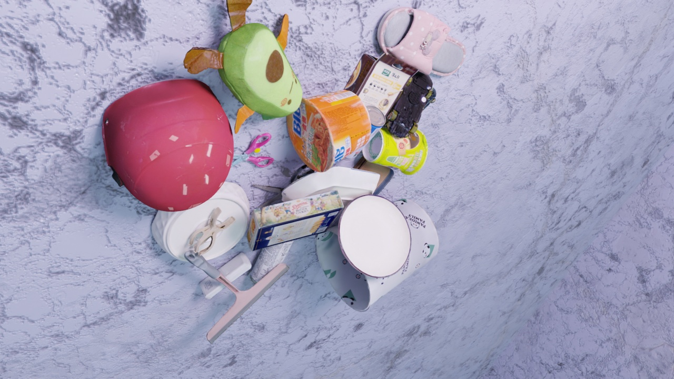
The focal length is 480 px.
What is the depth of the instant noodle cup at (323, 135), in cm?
94.9
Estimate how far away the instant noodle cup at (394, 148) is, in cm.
111.9
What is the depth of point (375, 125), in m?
1.004
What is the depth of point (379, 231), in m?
1.085
